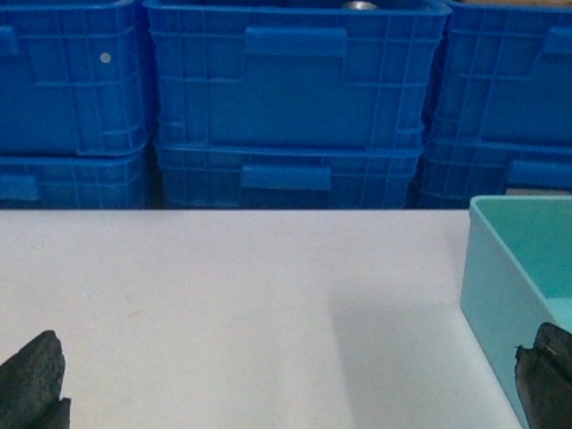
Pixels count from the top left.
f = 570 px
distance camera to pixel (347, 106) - 62.8 centimeters.
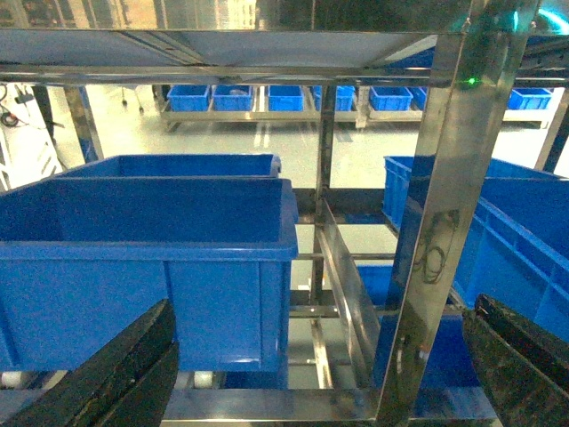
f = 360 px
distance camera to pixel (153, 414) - 8.8 centimeters.
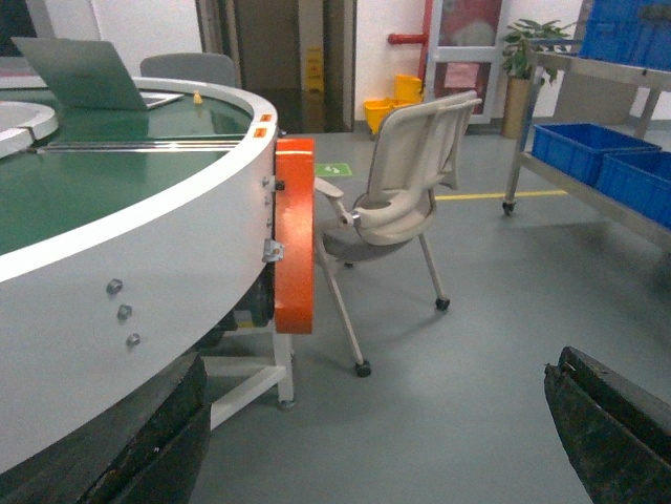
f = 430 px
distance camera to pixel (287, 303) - 93.1 centimeters.
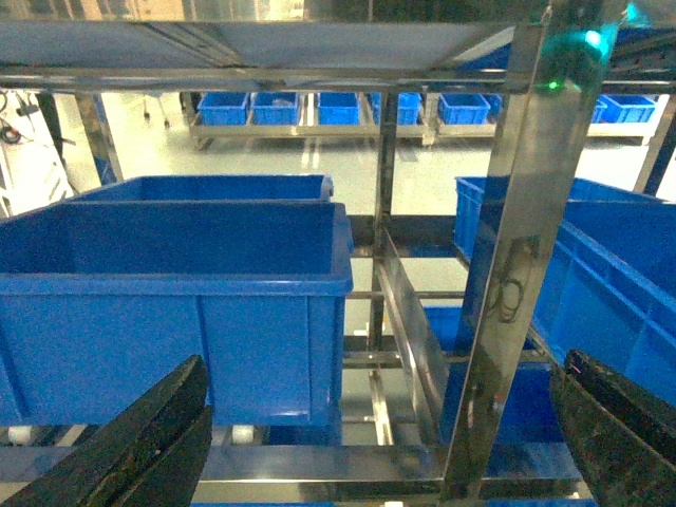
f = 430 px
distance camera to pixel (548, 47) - 20.9 centimeters.
